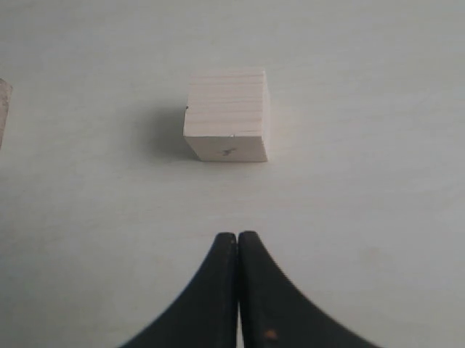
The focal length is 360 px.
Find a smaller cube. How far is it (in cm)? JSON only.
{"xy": [227, 114], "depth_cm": 22.5}
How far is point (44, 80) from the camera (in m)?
0.320
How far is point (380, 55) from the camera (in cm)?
27.6
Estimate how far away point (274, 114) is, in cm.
27.5
